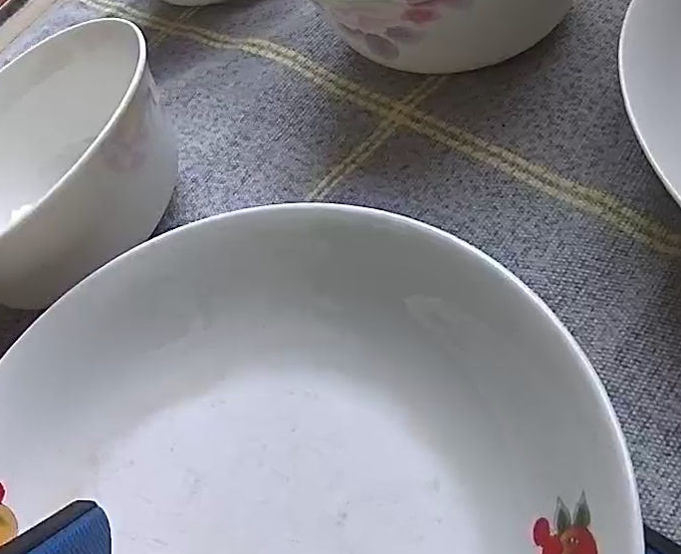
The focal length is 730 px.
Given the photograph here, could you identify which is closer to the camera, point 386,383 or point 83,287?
point 386,383

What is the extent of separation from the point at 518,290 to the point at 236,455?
0.257 ft

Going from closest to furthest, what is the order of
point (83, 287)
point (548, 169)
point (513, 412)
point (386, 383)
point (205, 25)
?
point (513, 412) < point (386, 383) < point (83, 287) < point (548, 169) < point (205, 25)

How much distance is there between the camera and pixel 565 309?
0.596ft

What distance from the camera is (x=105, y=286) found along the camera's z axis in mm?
182

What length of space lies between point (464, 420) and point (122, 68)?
16.6cm

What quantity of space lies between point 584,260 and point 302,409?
0.083 metres

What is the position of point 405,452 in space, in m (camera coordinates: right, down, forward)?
(0.014, 0.037, 0.154)

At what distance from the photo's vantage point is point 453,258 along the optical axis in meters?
0.147

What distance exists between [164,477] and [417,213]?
0.102 metres

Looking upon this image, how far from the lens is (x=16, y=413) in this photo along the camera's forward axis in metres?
0.188

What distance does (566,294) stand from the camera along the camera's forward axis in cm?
18.4

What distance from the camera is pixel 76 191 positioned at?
0.196 meters

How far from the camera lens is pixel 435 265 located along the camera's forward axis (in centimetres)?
15.0

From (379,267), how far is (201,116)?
14.6cm

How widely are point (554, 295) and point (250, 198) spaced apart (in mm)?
108

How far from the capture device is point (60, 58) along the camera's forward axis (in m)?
0.252

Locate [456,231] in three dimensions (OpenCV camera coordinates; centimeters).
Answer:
(3.2, -1.3, 20.8)

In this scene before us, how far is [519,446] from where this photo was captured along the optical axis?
13.8cm

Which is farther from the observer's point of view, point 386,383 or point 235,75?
point 235,75

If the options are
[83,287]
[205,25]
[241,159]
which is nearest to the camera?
[83,287]

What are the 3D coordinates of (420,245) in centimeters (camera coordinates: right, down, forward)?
(1.6, -0.6, 15.0)
